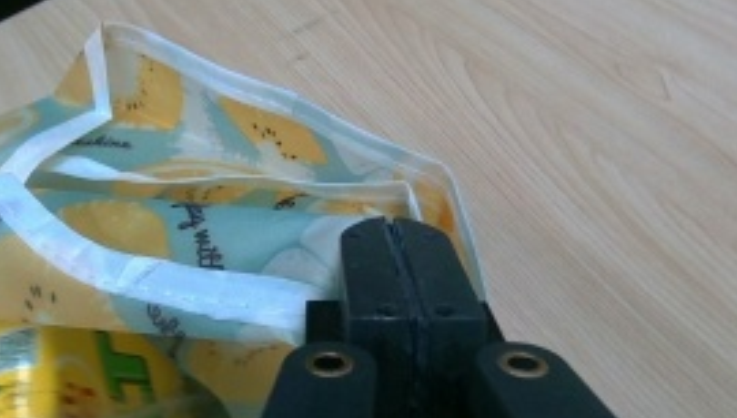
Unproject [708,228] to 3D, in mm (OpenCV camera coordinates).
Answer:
(137, 8, 247)

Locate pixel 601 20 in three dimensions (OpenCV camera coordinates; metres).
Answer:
(0.123, -0.099, 0.323)

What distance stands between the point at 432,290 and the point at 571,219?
18.3 cm

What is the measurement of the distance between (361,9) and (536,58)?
0.10m

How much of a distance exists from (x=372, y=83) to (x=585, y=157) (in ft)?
0.36

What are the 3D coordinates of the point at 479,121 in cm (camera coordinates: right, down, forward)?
(5.3, -4.2, 29.0)

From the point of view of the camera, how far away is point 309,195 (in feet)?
0.46

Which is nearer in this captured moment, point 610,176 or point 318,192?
point 318,192

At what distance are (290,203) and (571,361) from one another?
13.6cm

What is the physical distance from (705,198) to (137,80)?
8.92 inches

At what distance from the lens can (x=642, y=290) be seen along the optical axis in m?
0.23

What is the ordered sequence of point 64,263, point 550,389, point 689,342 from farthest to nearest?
point 689,342 → point 64,263 → point 550,389

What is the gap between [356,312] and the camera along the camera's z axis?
0.08m

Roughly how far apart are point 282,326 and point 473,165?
190mm

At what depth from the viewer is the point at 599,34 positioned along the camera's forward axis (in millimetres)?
317

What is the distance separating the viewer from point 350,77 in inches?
12.36

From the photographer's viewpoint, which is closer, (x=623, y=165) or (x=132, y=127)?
(x=132, y=127)

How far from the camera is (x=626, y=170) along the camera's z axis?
10.49 inches

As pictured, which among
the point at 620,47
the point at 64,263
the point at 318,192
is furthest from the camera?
the point at 620,47

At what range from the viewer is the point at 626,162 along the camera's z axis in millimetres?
269

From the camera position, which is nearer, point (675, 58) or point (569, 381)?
point (569, 381)

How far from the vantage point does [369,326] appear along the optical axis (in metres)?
0.08

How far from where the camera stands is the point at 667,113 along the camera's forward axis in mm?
283
